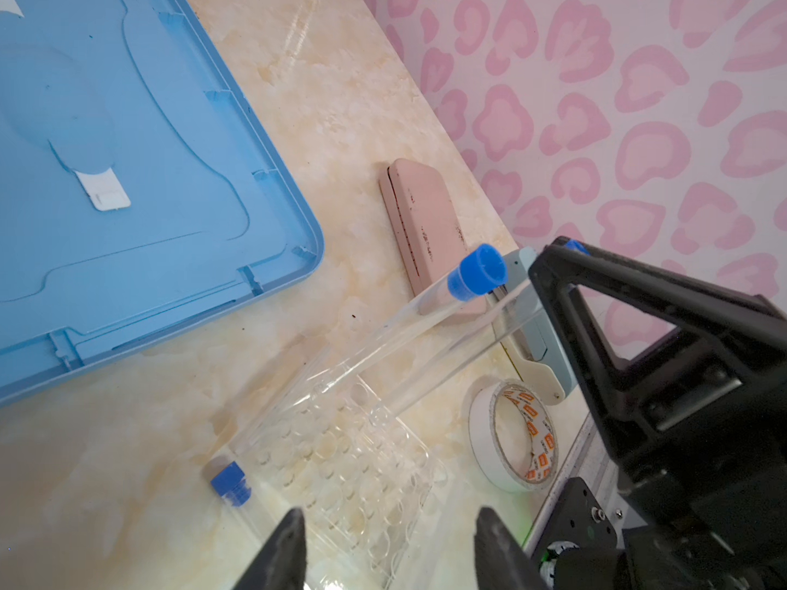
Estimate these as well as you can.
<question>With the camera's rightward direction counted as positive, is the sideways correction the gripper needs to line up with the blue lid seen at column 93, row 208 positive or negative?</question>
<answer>negative</answer>
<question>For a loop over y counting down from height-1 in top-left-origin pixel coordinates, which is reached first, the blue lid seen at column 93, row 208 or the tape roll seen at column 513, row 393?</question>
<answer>the tape roll</answer>
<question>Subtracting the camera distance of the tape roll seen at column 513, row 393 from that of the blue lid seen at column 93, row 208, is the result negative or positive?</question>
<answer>negative</answer>
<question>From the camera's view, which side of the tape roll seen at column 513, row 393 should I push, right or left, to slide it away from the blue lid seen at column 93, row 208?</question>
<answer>left</answer>
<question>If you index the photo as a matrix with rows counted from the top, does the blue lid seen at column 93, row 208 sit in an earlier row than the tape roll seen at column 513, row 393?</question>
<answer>yes</answer>
